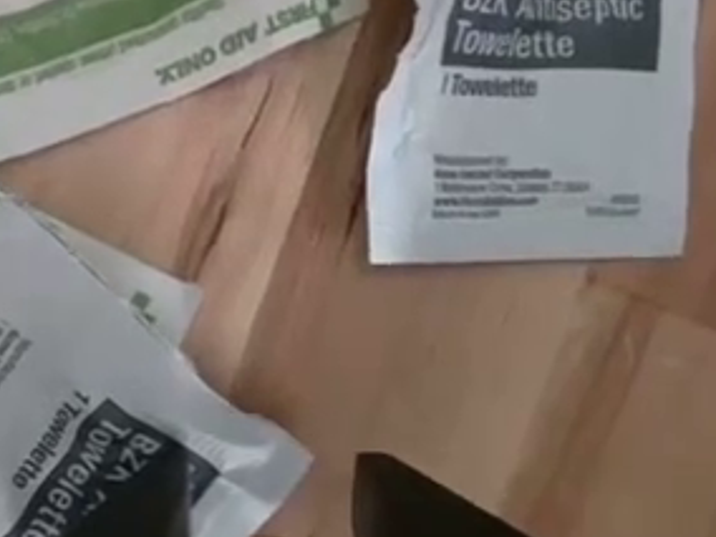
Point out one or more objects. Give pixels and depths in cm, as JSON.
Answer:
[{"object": "towelette", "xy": [23, 482], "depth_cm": 8.1}]

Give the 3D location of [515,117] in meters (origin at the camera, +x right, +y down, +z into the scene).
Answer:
(0.017, -0.017, 0.099)

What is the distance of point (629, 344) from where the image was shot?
10.7cm

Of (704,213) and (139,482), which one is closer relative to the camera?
(139,482)

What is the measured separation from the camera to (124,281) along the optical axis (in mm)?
85

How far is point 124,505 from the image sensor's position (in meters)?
0.082

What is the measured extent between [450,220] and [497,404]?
0.023 meters

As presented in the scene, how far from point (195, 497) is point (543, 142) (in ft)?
0.185

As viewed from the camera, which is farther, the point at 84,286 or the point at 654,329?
the point at 654,329

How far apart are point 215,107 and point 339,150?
0.015 meters

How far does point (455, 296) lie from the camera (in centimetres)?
9.9

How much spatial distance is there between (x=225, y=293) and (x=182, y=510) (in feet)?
0.080

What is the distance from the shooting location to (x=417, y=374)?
0.098 meters

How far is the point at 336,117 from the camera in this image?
0.093m

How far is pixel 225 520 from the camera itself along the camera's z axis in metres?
0.090

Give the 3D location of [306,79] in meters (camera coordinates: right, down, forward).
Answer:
(-0.006, -0.021, 0.092)

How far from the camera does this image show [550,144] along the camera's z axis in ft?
0.329
